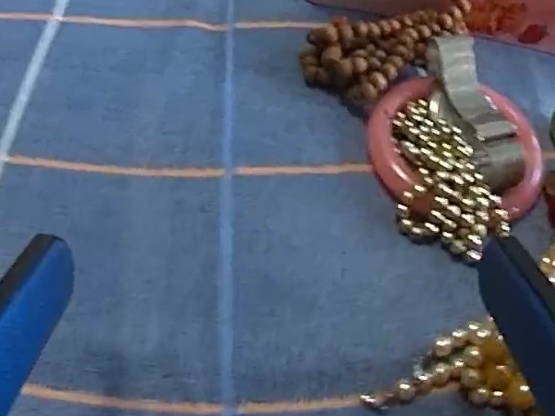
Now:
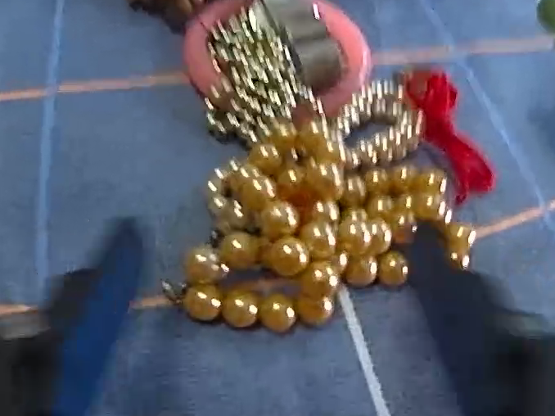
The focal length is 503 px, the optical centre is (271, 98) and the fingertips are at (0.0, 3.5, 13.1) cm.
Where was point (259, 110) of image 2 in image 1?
[460, 216]
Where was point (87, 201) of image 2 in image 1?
[274, 297]
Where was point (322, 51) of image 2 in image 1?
[510, 152]
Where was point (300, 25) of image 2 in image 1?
[489, 124]
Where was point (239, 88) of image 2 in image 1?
[433, 188]
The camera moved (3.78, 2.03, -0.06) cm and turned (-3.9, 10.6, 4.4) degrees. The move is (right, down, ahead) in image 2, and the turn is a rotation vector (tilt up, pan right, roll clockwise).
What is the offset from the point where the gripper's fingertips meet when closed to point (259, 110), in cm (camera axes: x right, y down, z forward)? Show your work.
Match in image 1: (460, 216)
Lens distortion: too large to triangulate
Depth ≈ 18.0 cm
Right of the camera = (x - centre x) × depth / focal length = (259 - 271) × 18.0 / 503 = -0.4 cm
Down from the camera = (y - centre y) × depth / focal length = (110 - 98) × 18.0 / 503 = 0.4 cm
From the fingertips = (right, down, depth) - fingertips = (-0.4, 0.4, 18.0) - (0.0, 3.5, 13.1) = (-0.4, -3.1, 4.9) cm
Between the fingers? no
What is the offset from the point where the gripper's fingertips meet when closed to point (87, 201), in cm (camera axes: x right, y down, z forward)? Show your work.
Match in image 1: (274, 297)
Lens distortion: too large to triangulate
Depth ≈ 15.7 cm
Right of the camera ≈ -6.1 cm
Down from the camera ≈ 3.4 cm
From the fingertips = (right, down, depth) - fingertips = (-6.1, 3.4, 15.7) - (0.0, 3.5, 13.1) = (-6.1, -0.1, 2.6) cm
Between the fingers? no
